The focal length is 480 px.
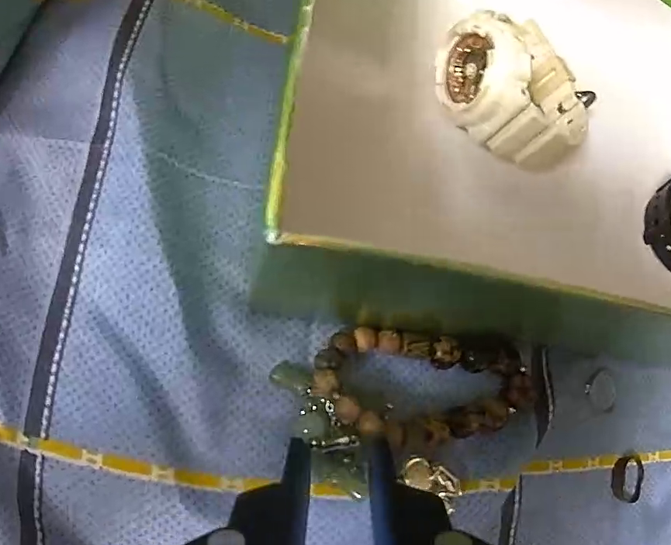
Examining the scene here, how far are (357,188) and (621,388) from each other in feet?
0.438

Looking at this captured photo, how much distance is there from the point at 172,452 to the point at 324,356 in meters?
0.052

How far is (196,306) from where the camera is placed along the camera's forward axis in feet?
0.439

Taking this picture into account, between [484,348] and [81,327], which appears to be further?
[484,348]

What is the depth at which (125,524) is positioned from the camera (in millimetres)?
111

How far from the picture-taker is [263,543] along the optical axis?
0.235 feet

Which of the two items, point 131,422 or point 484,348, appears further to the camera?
point 484,348

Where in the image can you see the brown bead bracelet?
[426,394]

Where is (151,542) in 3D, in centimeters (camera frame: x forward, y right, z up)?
(11.2, -5.3, -7.5)

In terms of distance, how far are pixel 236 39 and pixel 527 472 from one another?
18.7 centimetres

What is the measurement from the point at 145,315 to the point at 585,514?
6.82 inches

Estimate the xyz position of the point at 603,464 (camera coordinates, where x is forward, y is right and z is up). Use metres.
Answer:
(0.157, 0.108, -0.073)

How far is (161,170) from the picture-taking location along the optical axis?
0.138 m

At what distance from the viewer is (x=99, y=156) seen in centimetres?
13.4

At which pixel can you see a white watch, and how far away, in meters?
(503, 79), 0.140 meters

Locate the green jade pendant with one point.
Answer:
[316,423]

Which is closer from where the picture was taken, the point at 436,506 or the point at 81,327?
the point at 436,506

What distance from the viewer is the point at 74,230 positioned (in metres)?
0.130

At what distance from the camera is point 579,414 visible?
159 millimetres

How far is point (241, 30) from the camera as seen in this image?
6.29 inches
